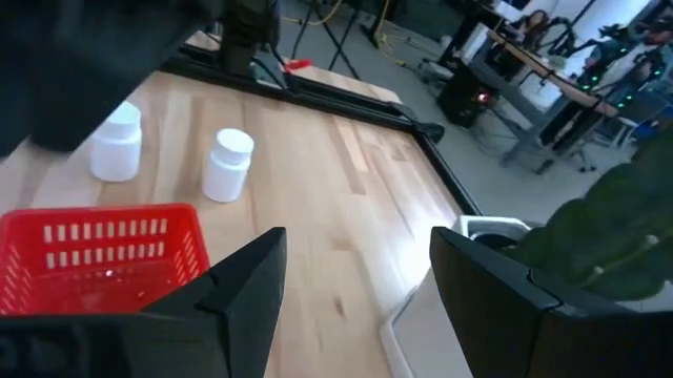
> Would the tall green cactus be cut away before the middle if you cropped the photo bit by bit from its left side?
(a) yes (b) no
b
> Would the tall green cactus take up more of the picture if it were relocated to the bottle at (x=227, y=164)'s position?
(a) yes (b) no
b
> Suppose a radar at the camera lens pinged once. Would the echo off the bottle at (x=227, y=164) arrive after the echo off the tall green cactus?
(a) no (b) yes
b
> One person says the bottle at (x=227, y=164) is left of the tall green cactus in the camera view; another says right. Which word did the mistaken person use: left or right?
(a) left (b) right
b
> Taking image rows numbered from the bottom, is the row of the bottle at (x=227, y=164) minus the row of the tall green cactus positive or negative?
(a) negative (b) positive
b
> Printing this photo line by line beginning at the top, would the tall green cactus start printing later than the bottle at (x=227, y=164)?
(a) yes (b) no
a
